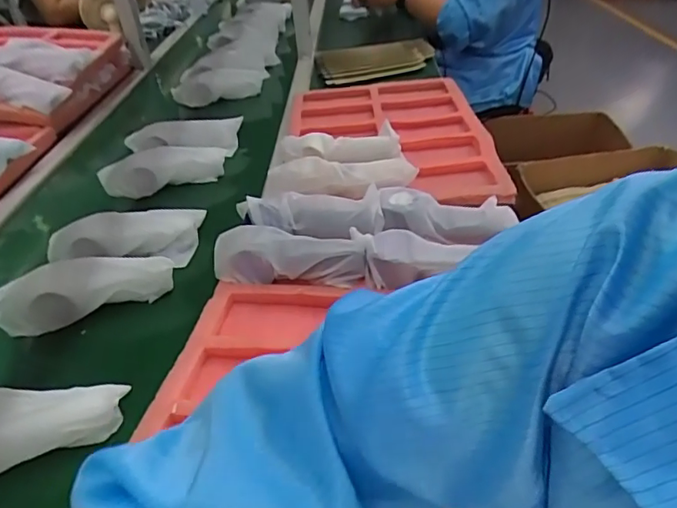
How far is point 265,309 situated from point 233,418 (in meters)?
0.27

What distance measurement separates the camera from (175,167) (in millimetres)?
844

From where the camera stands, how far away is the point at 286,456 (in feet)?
0.93

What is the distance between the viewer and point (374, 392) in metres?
0.27

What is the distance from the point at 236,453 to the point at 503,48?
1485mm

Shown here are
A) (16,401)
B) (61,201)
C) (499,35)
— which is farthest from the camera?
(499,35)

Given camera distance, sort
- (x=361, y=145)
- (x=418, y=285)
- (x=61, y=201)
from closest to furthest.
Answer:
(x=418, y=285)
(x=361, y=145)
(x=61, y=201)

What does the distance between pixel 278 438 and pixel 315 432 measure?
0.02 m

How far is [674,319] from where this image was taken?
198 mm

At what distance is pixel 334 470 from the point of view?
0.28 meters

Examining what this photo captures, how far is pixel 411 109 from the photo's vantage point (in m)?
1.03

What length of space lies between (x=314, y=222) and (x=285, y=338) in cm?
15.1

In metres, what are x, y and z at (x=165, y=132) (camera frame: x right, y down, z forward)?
(-0.294, -0.207, 0.898)

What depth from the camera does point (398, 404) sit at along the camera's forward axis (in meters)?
0.26

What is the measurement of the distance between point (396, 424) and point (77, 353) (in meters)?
0.52

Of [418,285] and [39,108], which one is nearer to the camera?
[418,285]

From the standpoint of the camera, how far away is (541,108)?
1.67m

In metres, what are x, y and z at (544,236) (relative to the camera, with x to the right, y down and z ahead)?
(0.097, -0.008, 0.248)

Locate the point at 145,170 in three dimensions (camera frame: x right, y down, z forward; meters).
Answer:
(-0.299, -0.130, 0.822)

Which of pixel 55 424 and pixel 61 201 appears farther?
pixel 61 201

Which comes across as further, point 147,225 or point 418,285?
point 147,225

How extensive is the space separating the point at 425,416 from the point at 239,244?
37.6cm

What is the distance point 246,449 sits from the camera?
0.966 feet
